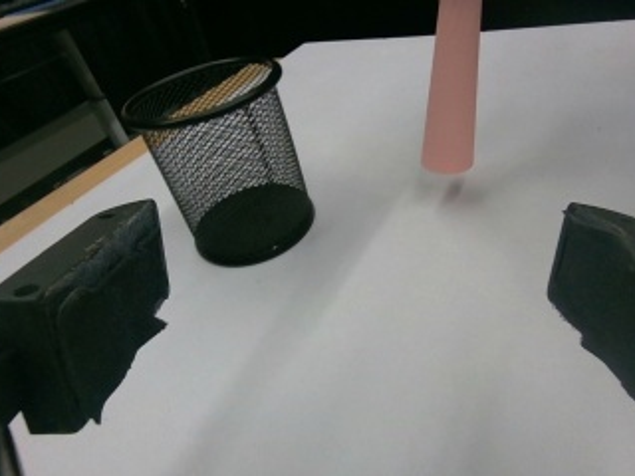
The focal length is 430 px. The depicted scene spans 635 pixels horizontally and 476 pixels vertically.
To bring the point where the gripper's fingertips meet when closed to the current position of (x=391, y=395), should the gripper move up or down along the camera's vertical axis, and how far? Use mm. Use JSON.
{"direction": "down", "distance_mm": 71}

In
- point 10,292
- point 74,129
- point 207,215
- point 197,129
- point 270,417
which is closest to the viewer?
point 10,292

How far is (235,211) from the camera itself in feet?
0.817

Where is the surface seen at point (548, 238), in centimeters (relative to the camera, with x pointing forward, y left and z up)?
(23.0, -12.6, -0.1)

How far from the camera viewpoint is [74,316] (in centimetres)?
6.6

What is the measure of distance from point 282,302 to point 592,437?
0.494 feet

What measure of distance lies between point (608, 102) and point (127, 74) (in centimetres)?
190.6

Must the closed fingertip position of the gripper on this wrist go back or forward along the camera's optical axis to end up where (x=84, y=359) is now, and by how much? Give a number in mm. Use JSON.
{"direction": "back", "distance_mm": 39}

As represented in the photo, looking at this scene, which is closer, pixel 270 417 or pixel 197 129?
pixel 270 417

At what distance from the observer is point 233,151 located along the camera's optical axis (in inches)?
8.84

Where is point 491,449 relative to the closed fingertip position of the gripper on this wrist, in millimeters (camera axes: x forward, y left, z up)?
(49, -57, -82)

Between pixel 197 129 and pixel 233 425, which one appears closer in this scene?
pixel 233 425

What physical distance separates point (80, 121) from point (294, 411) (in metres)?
1.810

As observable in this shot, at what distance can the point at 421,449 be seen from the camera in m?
0.162

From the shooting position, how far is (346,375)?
19.3cm

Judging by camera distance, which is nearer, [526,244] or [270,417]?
[270,417]

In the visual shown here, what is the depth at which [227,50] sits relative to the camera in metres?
1.393

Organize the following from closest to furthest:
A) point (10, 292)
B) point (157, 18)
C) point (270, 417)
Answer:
point (10, 292) < point (270, 417) < point (157, 18)

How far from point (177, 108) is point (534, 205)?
0.727 ft

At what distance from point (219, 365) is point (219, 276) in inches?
2.64

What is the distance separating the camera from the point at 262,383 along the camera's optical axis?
0.200 meters

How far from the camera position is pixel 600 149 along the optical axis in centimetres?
28.2

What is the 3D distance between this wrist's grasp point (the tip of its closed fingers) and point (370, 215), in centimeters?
17.6

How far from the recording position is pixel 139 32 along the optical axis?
1900 mm

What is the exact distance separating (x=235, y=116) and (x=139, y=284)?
147mm

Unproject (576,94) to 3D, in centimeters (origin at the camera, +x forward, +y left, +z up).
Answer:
(34.5, -21.2, 11.8)

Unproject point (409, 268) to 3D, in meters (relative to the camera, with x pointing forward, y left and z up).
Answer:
(0.236, -0.051, -0.017)
